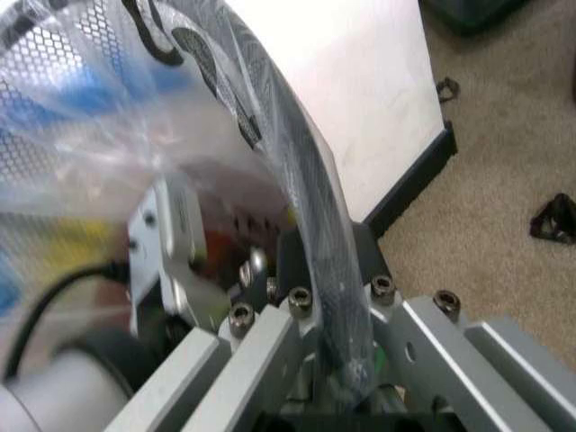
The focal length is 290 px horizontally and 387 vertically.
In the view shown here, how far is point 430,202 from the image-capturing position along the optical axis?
53.1 cm

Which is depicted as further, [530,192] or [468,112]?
[468,112]

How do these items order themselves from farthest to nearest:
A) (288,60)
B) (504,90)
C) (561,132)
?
1. (504,90)
2. (561,132)
3. (288,60)

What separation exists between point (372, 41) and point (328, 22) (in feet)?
0.249

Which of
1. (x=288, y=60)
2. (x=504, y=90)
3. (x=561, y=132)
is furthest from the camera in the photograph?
(x=504, y=90)

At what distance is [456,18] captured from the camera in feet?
2.107

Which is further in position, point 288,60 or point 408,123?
point 408,123

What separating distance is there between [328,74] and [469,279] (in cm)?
30.8

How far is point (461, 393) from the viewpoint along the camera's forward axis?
0.062 meters

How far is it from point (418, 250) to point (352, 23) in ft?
0.970

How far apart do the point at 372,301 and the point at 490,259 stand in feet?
1.429

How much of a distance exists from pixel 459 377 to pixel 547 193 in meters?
0.510

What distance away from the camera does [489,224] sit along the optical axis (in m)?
0.455

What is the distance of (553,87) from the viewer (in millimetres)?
504

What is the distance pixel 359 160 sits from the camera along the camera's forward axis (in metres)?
0.477

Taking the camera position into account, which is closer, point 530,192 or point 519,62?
point 530,192

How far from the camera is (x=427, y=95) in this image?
0.488 metres

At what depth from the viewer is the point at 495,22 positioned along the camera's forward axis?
0.637 metres

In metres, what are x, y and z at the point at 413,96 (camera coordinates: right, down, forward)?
(0.211, -0.150, 0.477)

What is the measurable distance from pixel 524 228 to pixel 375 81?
10.67 inches

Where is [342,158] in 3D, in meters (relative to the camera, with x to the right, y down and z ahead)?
(0.090, -0.070, 0.463)

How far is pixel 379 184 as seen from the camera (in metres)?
0.513

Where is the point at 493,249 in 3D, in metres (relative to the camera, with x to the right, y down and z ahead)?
(0.313, 0.035, 0.434)
